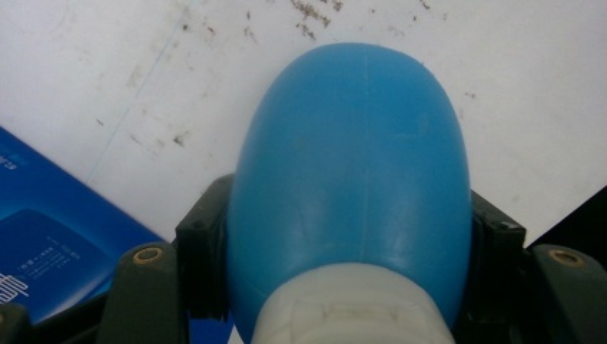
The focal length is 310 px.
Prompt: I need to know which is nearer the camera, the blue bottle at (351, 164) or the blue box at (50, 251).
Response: blue bottle

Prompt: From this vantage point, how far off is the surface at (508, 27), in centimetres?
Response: 19.2

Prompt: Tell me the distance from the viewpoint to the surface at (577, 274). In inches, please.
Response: 2.4

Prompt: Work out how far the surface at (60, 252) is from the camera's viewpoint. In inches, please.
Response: 7.4

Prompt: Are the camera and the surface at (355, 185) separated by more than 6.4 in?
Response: No

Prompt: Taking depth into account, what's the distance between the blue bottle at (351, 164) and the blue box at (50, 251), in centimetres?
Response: 20.3

